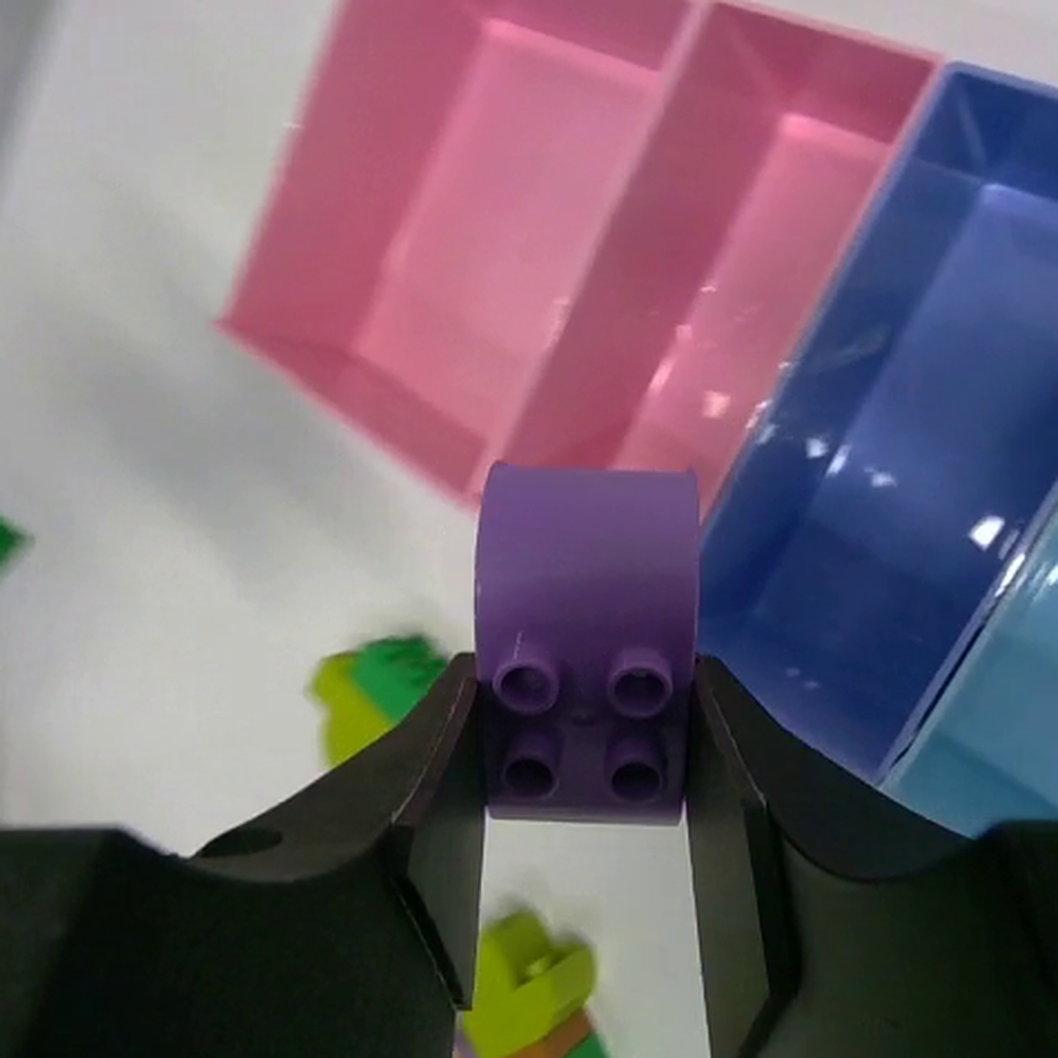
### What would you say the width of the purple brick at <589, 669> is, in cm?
About 3.1 cm.

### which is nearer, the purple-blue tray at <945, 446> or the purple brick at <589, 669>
That's the purple brick.

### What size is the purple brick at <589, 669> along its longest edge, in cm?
About 5.3 cm.

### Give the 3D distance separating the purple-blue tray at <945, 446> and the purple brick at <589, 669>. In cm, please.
19.1 cm

